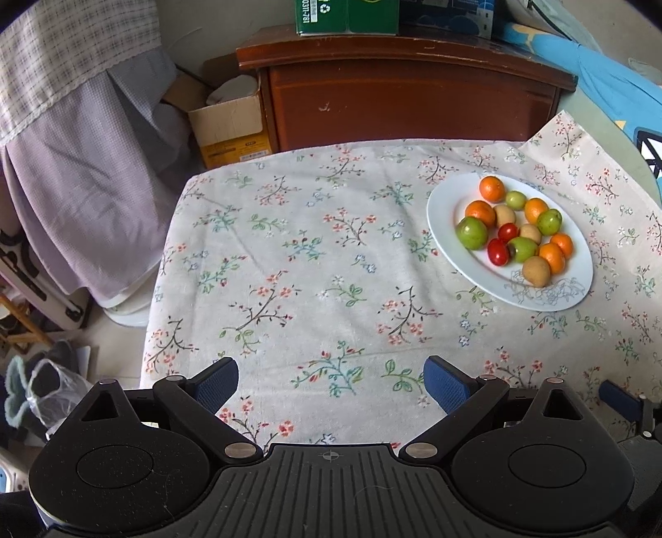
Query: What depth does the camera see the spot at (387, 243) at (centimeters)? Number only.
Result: 29.0
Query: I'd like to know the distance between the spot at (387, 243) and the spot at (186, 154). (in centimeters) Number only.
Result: 40.9
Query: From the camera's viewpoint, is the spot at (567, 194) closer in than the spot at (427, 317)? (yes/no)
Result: No.
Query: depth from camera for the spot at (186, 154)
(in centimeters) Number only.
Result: 47.1
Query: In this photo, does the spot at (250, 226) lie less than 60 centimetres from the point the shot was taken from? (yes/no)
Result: Yes.
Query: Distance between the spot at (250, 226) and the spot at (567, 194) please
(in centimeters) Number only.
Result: 43.9
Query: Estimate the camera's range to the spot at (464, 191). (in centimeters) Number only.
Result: 32.6
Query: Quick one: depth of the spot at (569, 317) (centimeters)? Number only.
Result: 23.1
